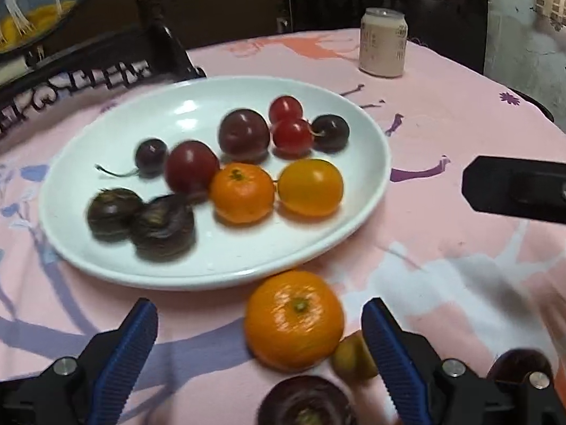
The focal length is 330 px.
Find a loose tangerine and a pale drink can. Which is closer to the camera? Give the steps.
Loose tangerine: pixel (294, 327), depth ≈ 12.6 cm
Pale drink can: pixel (383, 42), depth ≈ 35.6 cm
Compare the depths: 12.6 < 35.6
Closer to the camera: loose tangerine
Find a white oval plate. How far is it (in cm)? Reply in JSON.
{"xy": [88, 244], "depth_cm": 18.5}
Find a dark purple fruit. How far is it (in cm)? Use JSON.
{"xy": [306, 420], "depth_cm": 10.9}
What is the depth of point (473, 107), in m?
0.316
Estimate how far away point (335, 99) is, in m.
0.272
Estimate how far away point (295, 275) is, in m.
0.141
